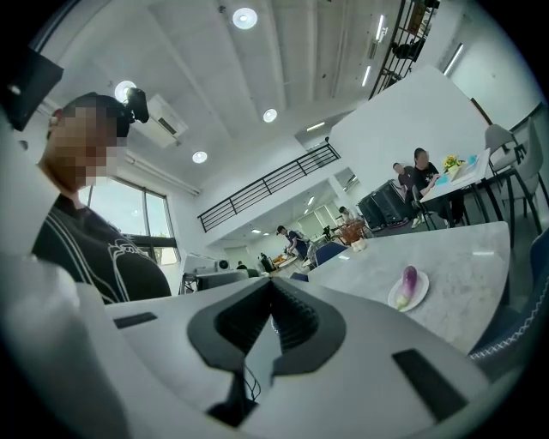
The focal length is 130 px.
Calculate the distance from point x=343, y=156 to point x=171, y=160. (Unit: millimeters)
6990mm
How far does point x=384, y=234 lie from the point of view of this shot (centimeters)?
273.4cm
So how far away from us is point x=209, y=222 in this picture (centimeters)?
539.8cm
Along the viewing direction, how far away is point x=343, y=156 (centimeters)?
449.0cm
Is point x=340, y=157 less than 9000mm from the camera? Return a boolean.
true
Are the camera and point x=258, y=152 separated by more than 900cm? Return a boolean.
false
